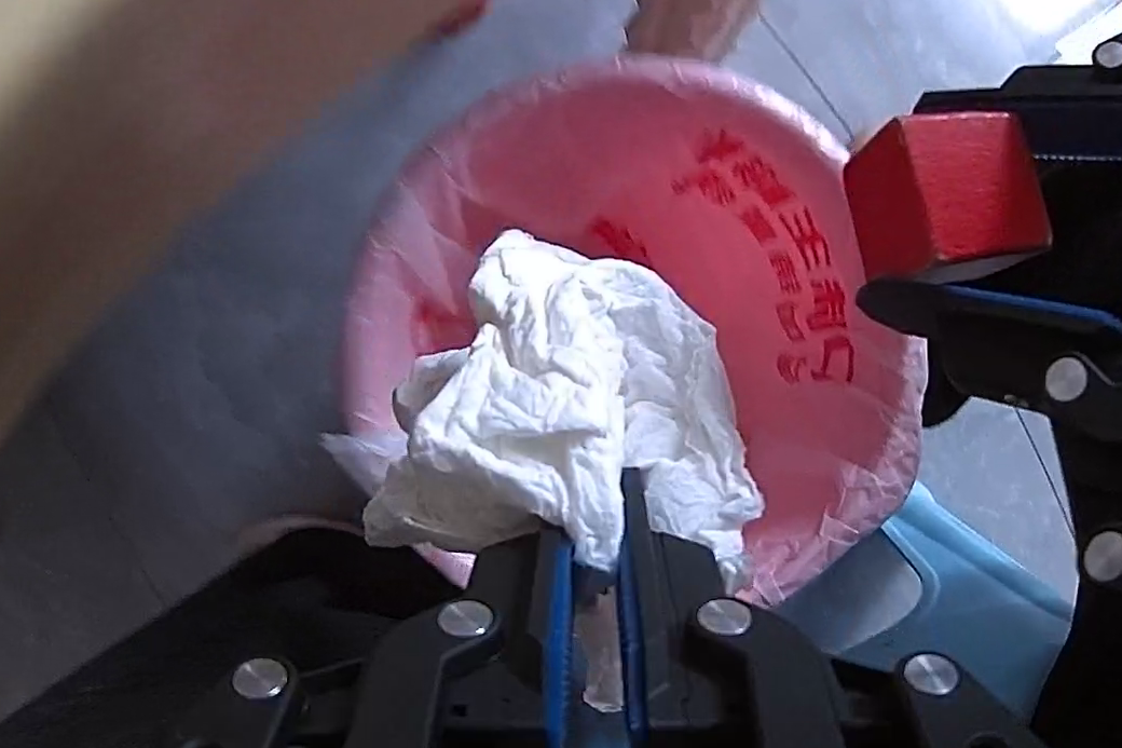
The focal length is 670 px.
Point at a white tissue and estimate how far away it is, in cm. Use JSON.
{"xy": [587, 372], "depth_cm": 11.4}
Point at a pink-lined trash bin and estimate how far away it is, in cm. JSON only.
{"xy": [695, 173], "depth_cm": 35.4}
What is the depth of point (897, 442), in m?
0.28
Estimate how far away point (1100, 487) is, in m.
0.08
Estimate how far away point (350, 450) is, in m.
0.26
